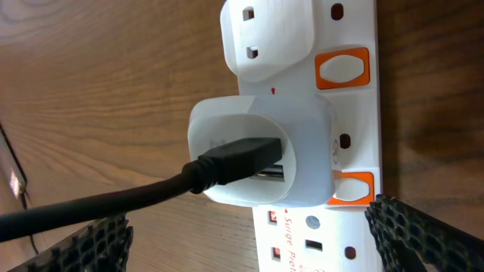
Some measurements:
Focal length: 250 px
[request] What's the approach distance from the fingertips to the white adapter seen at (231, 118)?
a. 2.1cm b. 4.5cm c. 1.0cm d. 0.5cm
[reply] a.
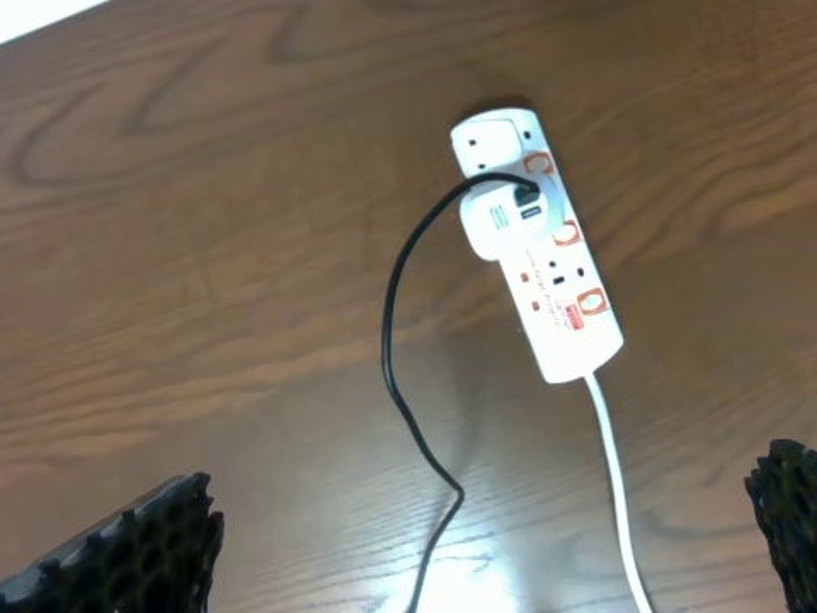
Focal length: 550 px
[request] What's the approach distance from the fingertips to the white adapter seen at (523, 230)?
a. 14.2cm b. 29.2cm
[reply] b.
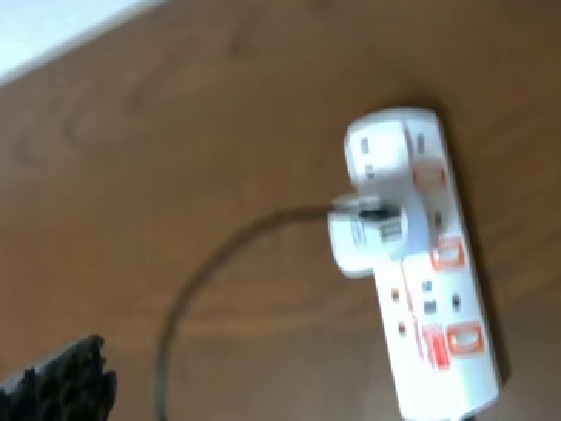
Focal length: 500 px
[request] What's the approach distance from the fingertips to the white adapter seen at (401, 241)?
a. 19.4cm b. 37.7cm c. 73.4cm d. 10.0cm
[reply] a.
